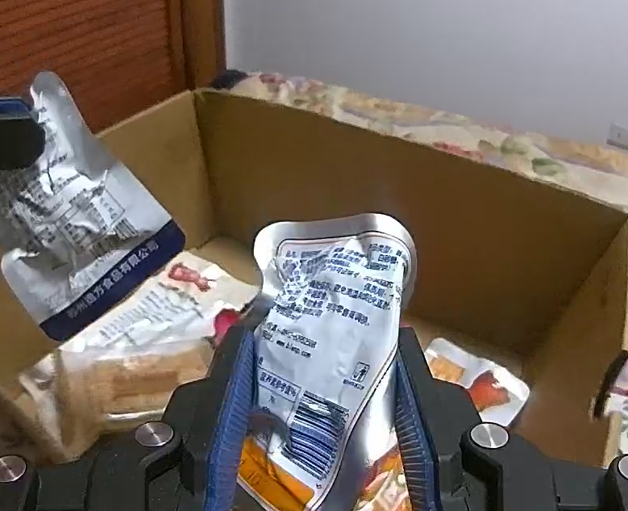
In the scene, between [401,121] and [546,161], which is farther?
[401,121]

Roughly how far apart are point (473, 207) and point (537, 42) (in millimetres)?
1725

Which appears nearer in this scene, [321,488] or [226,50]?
[321,488]

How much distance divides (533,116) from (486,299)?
178.5 centimetres

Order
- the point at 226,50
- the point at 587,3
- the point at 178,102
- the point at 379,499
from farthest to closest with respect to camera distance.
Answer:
the point at 226,50
the point at 587,3
the point at 178,102
the point at 379,499

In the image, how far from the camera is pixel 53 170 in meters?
0.157

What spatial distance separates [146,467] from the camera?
0.232 feet

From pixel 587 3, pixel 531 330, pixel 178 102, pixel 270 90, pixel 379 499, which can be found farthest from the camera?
pixel 587 3

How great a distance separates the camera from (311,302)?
11.9 centimetres

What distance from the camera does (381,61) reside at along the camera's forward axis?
1.953 m

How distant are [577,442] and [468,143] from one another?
1079 mm

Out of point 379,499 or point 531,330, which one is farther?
point 531,330

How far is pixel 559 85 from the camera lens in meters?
1.676

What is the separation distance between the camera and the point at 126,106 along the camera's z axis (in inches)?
42.60

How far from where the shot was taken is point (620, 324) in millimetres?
169

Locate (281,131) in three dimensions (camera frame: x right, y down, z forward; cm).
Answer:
(-2.1, -8.1, 31.7)

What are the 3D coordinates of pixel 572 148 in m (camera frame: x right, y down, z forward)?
(0.672, -0.267, 1.141)

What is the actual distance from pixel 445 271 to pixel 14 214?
24.2 cm

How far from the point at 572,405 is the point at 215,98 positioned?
292mm

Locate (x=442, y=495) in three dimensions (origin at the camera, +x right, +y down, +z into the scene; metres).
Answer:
(0.020, 0.038, 0.070)

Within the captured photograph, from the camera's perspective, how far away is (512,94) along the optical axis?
5.859 feet

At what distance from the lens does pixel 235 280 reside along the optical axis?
350 mm

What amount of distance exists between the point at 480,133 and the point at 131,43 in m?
0.883
